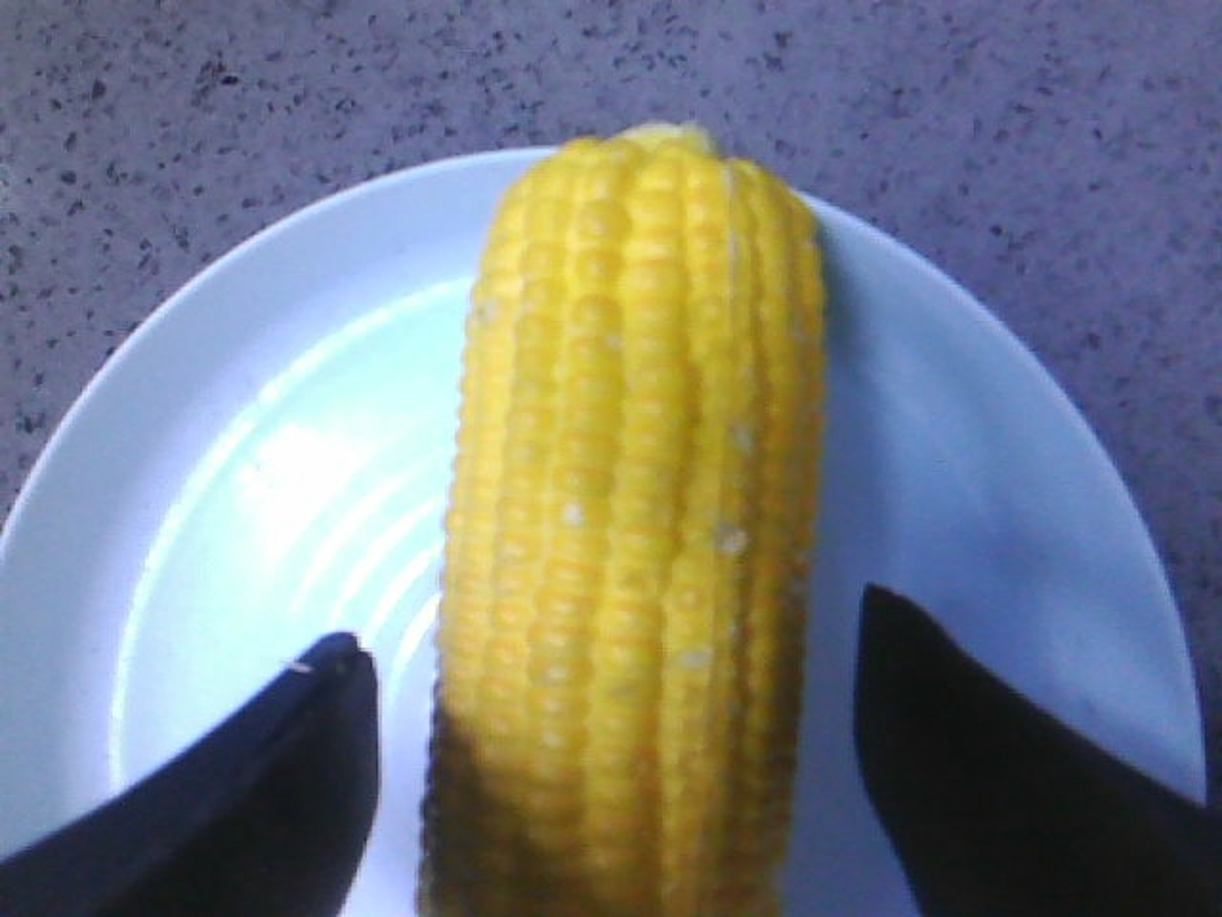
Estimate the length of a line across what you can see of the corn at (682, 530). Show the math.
True span ≈ 4.6 cm
Edges: (450, 512), (809, 541)
Span in the image = √((809 − 450)² + (541 − 512)²) = 360 px
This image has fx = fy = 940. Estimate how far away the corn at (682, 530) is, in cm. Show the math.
Depth = focal length × true span ÷ span in the image = 940 × 4.6 ÷ 360 = 12.0 cm
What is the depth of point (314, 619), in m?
0.163
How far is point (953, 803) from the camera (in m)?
0.074
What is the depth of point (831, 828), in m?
0.097
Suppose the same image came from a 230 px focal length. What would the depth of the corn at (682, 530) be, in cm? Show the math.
Depth = focal length × true span ÷ span in the image = 230 × 4.6 ÷ 360 = 2.9 cm
